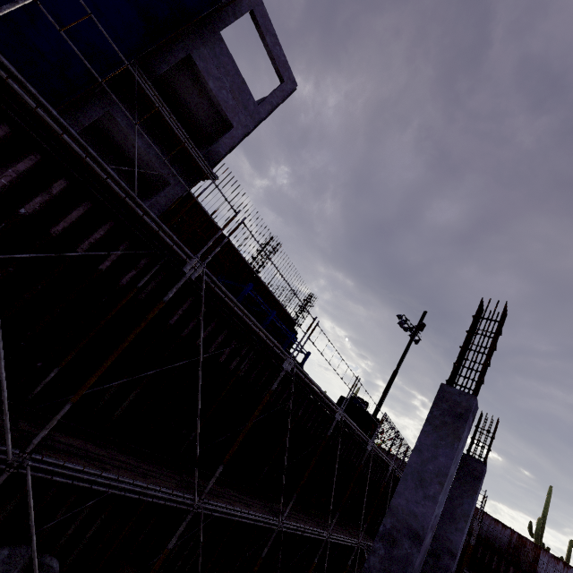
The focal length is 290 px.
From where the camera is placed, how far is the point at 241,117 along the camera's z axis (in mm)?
12852

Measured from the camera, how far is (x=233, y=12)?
11750mm

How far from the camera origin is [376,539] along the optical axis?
460 cm

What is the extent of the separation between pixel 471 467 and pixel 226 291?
878 cm

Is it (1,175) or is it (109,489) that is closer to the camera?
(1,175)

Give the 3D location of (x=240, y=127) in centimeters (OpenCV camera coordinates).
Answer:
(-208, -716, 1291)

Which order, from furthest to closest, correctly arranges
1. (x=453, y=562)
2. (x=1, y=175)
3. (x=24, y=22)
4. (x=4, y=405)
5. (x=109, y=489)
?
(x=453, y=562) > (x=24, y=22) > (x=109, y=489) > (x=1, y=175) > (x=4, y=405)

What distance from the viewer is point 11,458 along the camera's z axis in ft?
13.5

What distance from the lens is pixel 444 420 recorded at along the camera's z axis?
5.19 m

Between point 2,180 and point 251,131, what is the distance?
10.8 meters

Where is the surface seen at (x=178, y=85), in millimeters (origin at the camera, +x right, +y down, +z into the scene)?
(-5031, -9372, 13359)

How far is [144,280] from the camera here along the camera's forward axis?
638 centimetres

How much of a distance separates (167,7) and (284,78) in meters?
6.72

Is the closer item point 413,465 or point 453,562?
point 413,465

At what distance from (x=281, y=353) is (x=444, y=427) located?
14.4 feet

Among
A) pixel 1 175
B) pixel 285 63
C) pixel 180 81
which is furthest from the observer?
pixel 285 63

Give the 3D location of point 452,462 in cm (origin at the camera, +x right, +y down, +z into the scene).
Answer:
(276, 292, 476)

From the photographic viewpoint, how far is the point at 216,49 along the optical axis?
37.9 feet

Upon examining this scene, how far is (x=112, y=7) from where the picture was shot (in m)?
7.75

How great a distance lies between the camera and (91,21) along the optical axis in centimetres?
750

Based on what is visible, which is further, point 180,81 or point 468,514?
point 180,81

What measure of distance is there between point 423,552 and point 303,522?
818cm

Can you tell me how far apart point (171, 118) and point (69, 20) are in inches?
118
